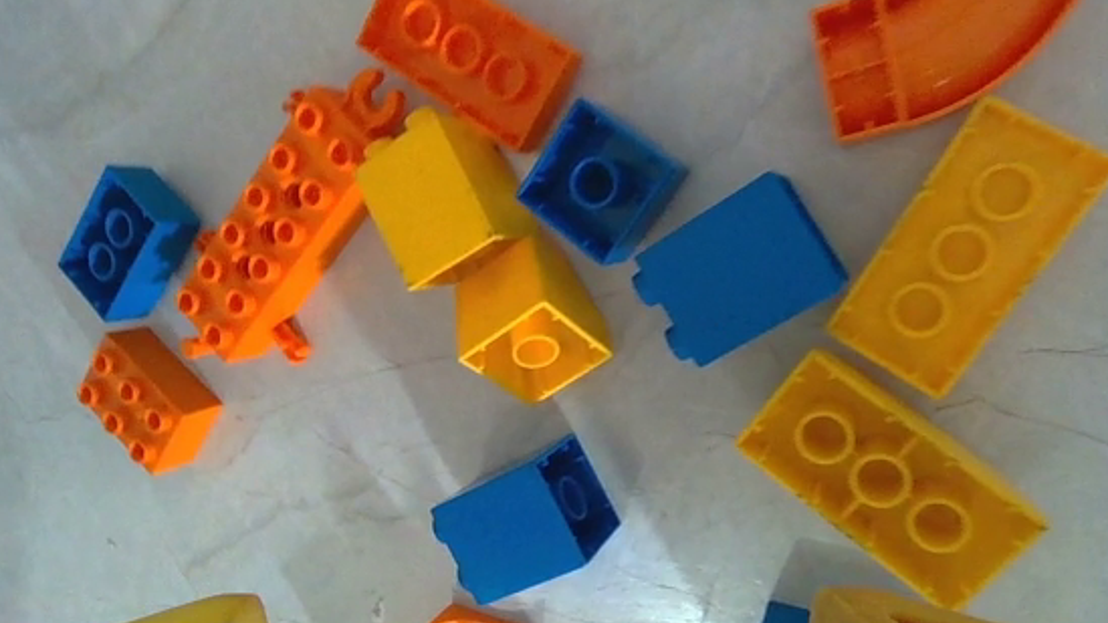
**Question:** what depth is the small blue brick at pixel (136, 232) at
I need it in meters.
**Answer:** approx. 0.278 metres

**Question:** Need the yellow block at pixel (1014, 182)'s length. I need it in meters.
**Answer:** approx. 0.064 metres

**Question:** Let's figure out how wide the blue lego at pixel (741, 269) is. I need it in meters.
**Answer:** approx. 0.039 metres

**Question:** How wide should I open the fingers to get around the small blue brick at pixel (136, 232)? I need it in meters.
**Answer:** approx. 0.039 metres

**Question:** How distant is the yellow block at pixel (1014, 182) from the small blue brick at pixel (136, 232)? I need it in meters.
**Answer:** approx. 0.267 metres

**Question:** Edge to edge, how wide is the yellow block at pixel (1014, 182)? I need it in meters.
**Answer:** approx. 0.031 metres

